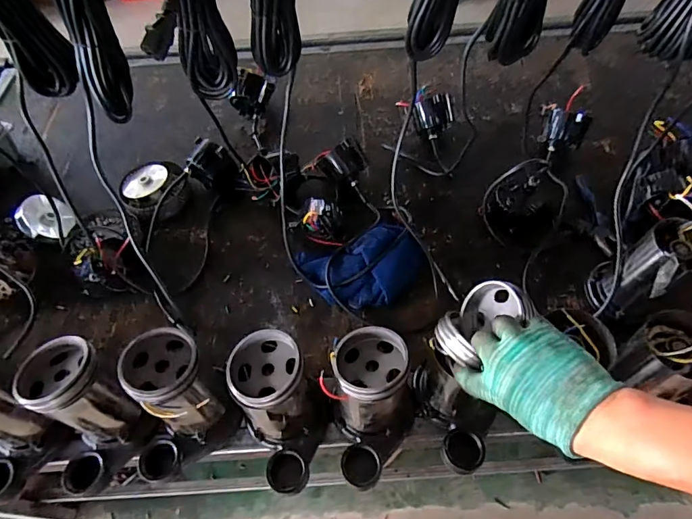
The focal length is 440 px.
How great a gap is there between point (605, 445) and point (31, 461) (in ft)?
2.392

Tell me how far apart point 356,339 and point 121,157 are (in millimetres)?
774

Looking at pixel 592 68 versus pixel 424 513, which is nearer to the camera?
pixel 592 68

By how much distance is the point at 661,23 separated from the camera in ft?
1.758

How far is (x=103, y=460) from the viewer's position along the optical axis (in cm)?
61.1

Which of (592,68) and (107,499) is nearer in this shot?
(592,68)

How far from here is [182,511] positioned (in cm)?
127.3

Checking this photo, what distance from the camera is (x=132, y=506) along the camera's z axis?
4.243 ft

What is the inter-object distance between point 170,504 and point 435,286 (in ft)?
3.529

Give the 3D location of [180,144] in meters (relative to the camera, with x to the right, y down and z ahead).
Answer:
(-0.404, -0.279, 1.077)

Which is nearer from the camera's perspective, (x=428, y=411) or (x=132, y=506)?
(x=428, y=411)

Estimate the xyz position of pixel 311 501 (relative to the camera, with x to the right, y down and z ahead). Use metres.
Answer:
(-0.100, 0.708, 1.290)

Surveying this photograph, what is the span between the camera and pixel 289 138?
101.6 cm

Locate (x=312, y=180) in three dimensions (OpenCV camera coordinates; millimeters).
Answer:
(-68, -160, 892)

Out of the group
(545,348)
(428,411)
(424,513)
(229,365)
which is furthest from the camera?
(424,513)

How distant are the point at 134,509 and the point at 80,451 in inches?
33.29

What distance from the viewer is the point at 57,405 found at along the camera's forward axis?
0.513m

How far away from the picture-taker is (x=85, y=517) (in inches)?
50.10

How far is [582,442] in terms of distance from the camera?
0.381 meters

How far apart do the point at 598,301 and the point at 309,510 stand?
1.007 meters

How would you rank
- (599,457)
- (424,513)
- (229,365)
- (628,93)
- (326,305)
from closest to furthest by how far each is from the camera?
(599,457), (229,365), (326,305), (628,93), (424,513)

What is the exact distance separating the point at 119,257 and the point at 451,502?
43.67 inches

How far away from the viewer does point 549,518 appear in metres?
1.253
